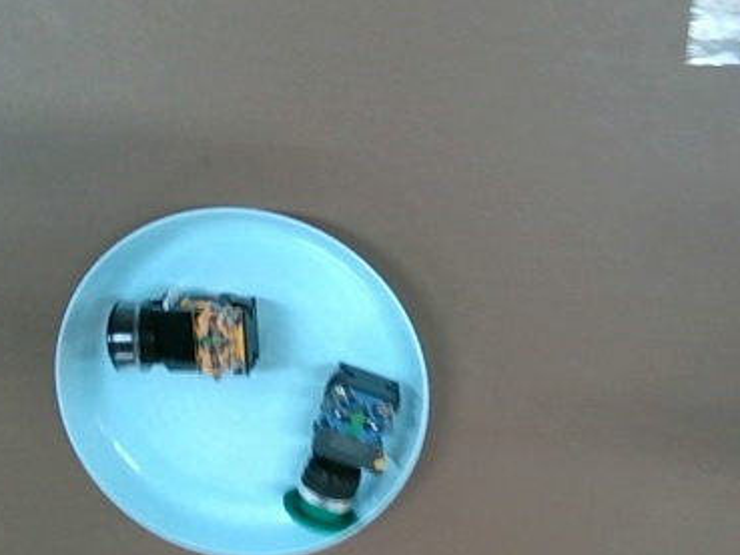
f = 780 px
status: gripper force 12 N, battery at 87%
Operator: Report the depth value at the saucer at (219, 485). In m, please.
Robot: approx. 0.406 meters
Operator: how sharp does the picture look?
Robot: a bit soft and blurry
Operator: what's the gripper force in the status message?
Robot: the gripper force is 12 N.
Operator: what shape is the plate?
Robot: the plate is round.
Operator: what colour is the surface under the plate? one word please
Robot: brown
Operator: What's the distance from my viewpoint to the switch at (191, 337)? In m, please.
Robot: approx. 0.357 meters
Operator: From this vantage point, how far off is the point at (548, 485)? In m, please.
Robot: approx. 0.399 meters
